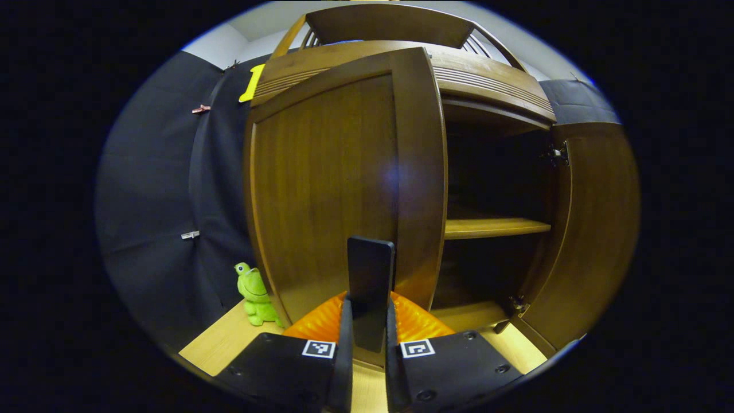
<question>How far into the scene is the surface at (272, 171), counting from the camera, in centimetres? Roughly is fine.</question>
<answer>21 centimetres</answer>
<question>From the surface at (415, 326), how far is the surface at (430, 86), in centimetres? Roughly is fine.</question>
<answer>17 centimetres</answer>
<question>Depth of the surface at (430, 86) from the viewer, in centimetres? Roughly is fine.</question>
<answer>10 centimetres</answer>
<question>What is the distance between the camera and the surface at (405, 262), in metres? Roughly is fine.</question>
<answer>0.14 metres</answer>
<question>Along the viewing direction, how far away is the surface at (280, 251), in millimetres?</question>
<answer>238 millimetres</answer>
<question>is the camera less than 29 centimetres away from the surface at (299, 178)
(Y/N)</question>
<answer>Y</answer>
